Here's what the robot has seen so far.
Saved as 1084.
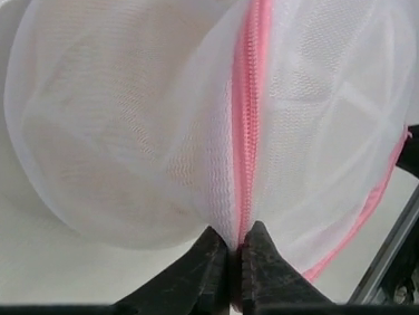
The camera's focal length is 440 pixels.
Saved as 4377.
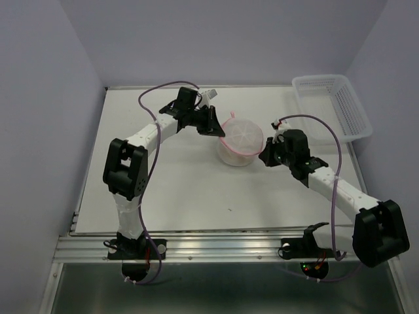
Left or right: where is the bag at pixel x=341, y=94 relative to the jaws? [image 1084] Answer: My answer: right.
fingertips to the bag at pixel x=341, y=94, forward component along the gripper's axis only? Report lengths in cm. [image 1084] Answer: It's 5.1 cm.
